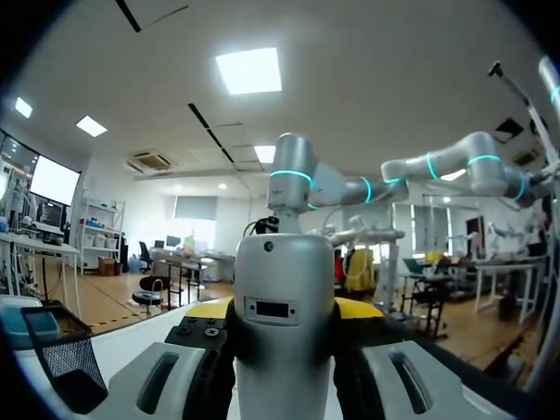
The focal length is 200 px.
The spot at (169, 283) nearer to the lens than the probe @ (283, 330)?
A. No
B. Yes
A

checking depth order, the spot at (393, 77) or the spot at (240, 133) nearer the camera?
A. the spot at (393, 77)
B. the spot at (240, 133)
A

How far is the spot at (233, 215) from me, looking through this camera?
A. 513 centimetres
B. 821 centimetres
A

How far are the probe @ (283, 330) and the spot at (183, 204) from each other?
A. 317 centimetres
B. 585 centimetres
B

How much farther from the viewer is the spot at (183, 204) than the spot at (262, 89)?
A. 649 centimetres
B. 337 centimetres
C. 1249 centimetres
B

How far is the spot at (265, 359) from where the picture was taken?
A. 4 centimetres
B. 7 centimetres
C. 14 centimetres
B

